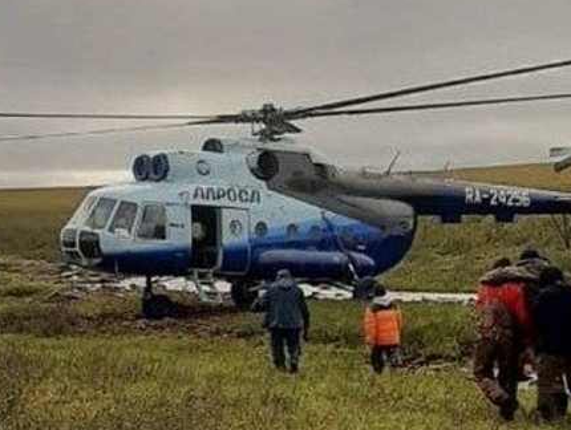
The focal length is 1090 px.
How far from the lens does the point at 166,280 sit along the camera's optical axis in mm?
40781

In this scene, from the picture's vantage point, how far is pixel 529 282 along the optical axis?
12.4m

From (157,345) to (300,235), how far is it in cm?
648

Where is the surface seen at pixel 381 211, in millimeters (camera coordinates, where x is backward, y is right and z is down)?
(-26590, 2336, -82)

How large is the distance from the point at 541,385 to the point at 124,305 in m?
16.2

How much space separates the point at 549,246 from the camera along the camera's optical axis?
1713 inches

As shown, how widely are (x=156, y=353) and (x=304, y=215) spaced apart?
7892mm

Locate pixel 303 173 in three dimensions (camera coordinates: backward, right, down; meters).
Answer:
(-25.76, 0.42, -0.99)

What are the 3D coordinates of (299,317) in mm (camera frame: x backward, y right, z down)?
(-16120, 203, 1507)

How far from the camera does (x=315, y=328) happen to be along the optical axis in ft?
74.5

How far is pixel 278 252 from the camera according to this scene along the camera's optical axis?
82.4 feet

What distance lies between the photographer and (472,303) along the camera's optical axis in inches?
1046

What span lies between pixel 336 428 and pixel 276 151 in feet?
47.1

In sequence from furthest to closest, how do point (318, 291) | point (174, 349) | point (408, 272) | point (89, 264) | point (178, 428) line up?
point (408, 272) > point (318, 291) > point (89, 264) > point (174, 349) > point (178, 428)

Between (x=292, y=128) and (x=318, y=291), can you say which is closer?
(x=292, y=128)

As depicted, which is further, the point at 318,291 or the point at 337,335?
the point at 318,291

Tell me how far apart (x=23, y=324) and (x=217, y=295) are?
168 inches

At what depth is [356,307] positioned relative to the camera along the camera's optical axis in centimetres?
2540

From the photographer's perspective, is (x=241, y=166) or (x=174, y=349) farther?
(x=241, y=166)

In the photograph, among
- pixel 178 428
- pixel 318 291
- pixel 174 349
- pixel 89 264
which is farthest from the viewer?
pixel 318 291

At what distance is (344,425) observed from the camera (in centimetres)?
1178

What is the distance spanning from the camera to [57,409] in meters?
12.3

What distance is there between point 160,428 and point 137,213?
1307cm
